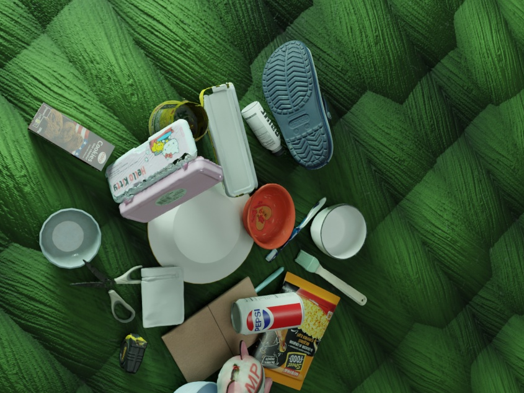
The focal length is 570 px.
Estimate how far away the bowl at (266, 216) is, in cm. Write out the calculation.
Edge pixels: (269, 183), (269, 249)
Actual size ≈ 13.3 cm
Size in the image = 249 − 183 = 66 px
Depth = focal length × actual size / size in the image = 570 × 13.3 / 66 = 114.9 cm
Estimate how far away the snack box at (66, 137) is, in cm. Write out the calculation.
Edge pixels: (34, 114), (109, 158)
Actual size ≈ 15.1 cm
Size in the image = √((109 − 34)² + (158 − 114)²) = 87 px
Depth = focal length × actual size / size in the image = 570 × 15.1 / 87 = 98.9 cm
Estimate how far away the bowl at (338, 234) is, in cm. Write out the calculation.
Edge pixels: (309, 231), (367, 231)
Actual size ≈ 12.0 cm
Size in the image = 367 − 309 = 58 px
Depth = focal length × actual size / size in the image = 570 × 12.0 / 58 = 117.9 cm
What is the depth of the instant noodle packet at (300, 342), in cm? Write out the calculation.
Edge pixels: (315, 284), (273, 380)
Actual size ≈ 22.1 cm
Size in the image = √((315 − 273)² + (380 − 284)²) = 105 px
Depth = focal length × actual size / size in the image = 570 × 22.1 / 105 = 120.0 cm
